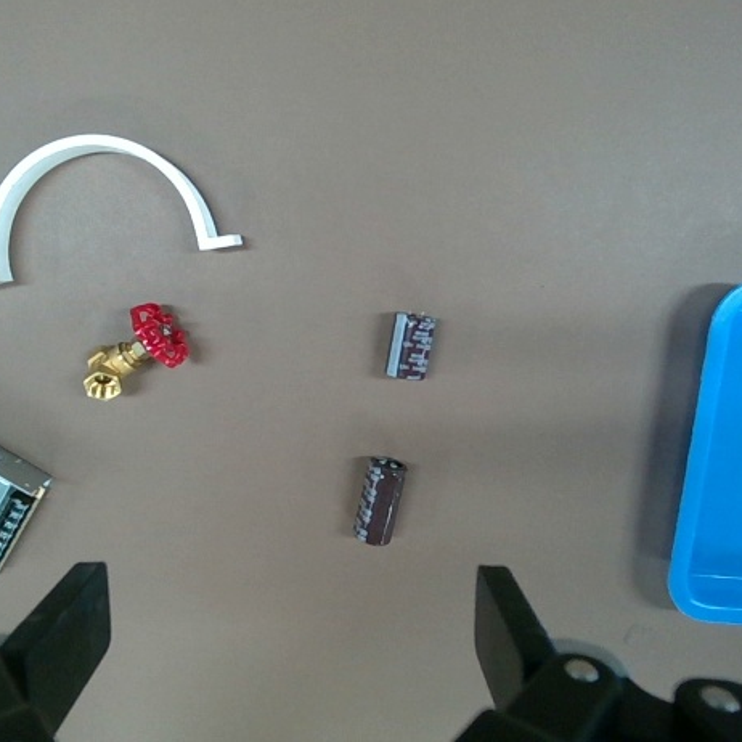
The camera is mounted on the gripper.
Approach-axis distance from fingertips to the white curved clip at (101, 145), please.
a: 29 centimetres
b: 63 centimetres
a
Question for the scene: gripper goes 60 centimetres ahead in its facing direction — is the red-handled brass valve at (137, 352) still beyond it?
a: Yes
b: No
b
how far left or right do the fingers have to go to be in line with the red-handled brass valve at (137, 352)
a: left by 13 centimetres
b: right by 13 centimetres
a
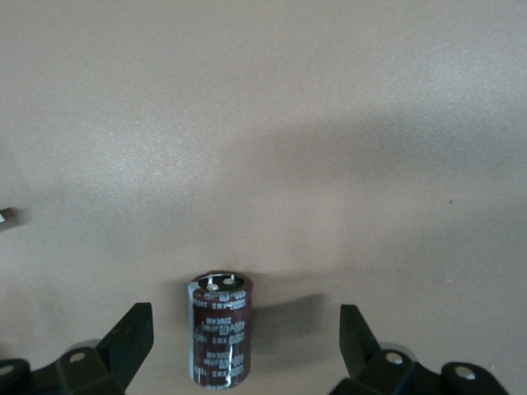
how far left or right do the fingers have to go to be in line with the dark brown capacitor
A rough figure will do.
left by 1 centimetre
